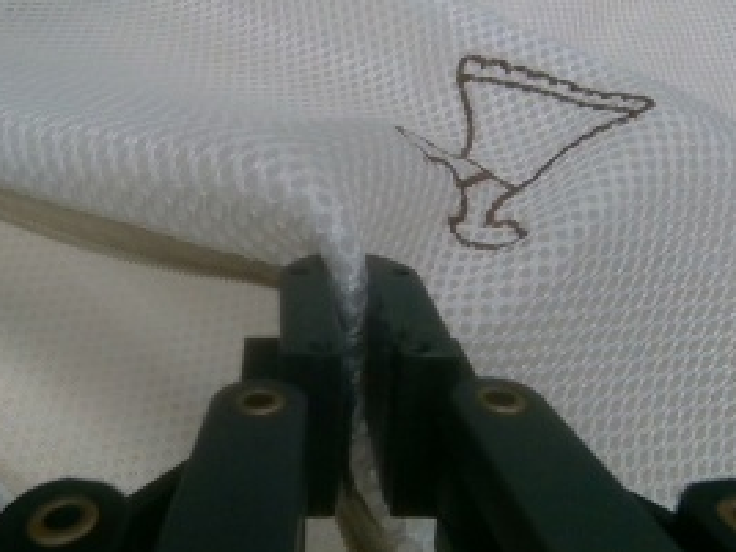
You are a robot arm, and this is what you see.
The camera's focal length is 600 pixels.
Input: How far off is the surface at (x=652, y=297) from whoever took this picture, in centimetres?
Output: Relative to the camera, the surface at (x=652, y=297) sits at a depth of 16.7 centimetres.
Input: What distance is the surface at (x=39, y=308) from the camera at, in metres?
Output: The surface at (x=39, y=308) appears at a camera distance of 0.165 metres.
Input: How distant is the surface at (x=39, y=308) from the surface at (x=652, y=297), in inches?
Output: The estimated distance from the surface at (x=39, y=308) to the surface at (x=652, y=297) is 6.7 inches.
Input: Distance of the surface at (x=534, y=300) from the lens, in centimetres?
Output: The camera is separated from the surface at (x=534, y=300) by 15.4 centimetres.
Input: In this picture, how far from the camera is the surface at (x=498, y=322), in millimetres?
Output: The camera is separated from the surface at (x=498, y=322) by 151 millimetres.
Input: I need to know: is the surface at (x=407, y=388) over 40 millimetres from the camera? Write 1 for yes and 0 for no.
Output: 1
